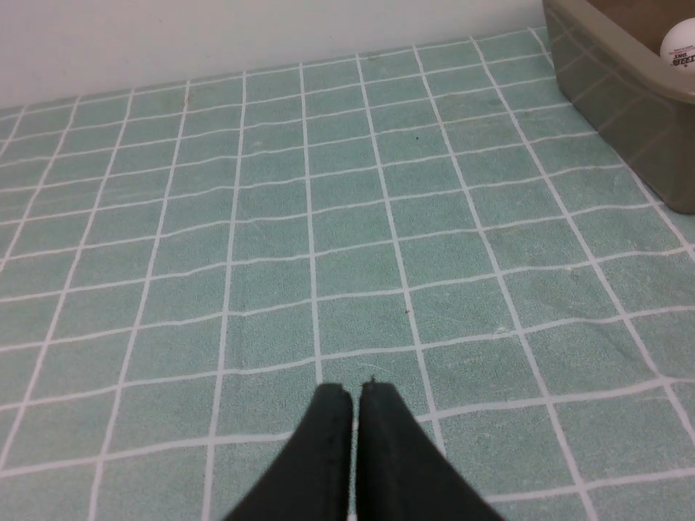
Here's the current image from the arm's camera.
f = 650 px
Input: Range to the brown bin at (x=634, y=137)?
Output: About 355 mm
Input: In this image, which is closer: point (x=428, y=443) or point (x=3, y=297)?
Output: Point (x=428, y=443)
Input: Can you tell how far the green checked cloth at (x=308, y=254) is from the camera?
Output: About 363 mm
